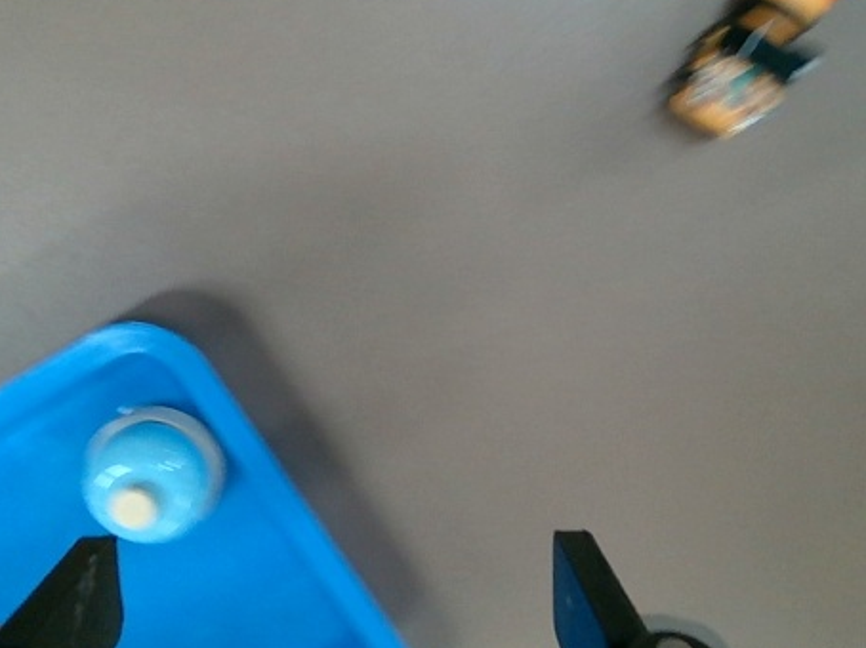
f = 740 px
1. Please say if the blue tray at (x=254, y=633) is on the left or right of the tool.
left
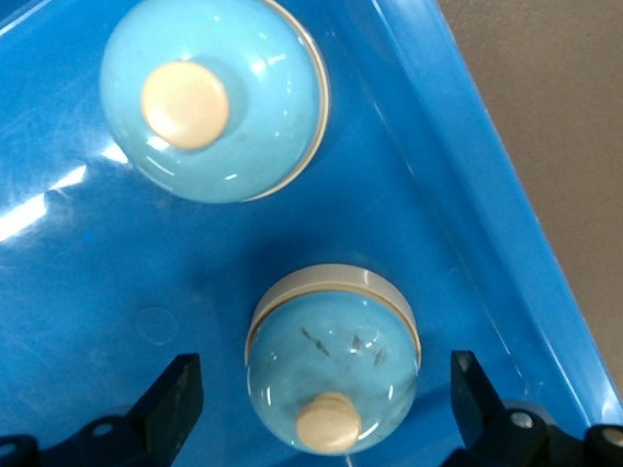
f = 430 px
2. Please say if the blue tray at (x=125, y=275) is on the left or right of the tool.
left
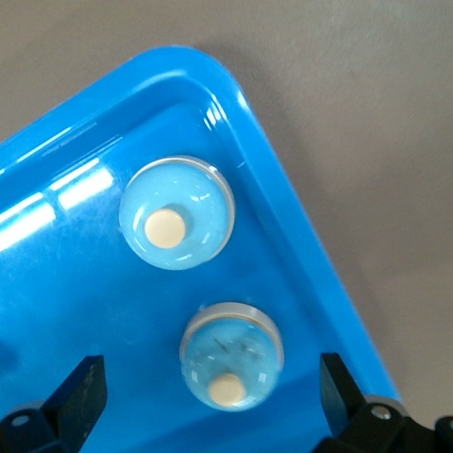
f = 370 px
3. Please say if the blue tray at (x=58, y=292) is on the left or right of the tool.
left
